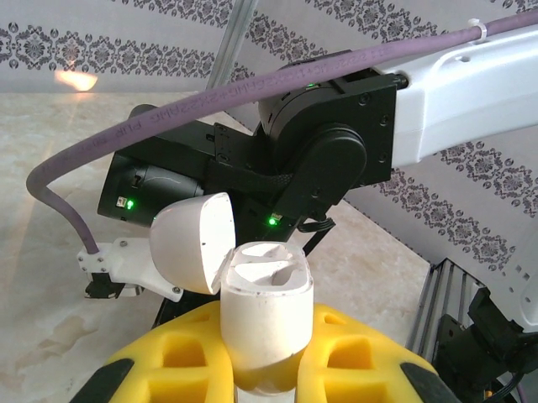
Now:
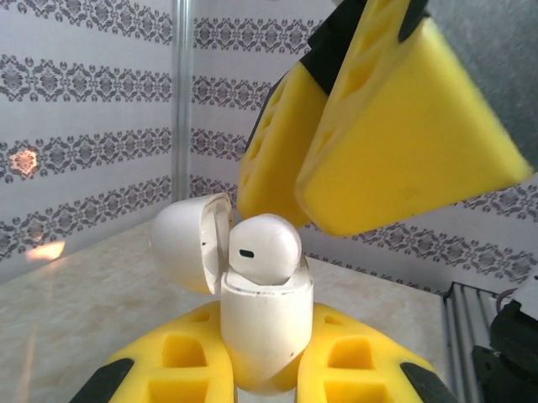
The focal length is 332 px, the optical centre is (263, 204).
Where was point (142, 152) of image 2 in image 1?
[197, 15]
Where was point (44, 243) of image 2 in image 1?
[75, 70]
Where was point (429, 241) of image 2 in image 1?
[444, 213]
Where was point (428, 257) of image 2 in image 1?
[435, 227]
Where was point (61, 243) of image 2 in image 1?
[93, 78]
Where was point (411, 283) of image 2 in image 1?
[407, 245]
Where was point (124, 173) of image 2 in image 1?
[173, 31]
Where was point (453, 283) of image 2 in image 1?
[446, 259]
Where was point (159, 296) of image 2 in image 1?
hidden
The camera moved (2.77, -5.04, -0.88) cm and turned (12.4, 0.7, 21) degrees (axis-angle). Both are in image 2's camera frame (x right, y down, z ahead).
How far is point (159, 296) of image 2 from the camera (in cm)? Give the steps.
Match in image 1: hidden, so can't triangulate
Depth ~ 57.6 cm
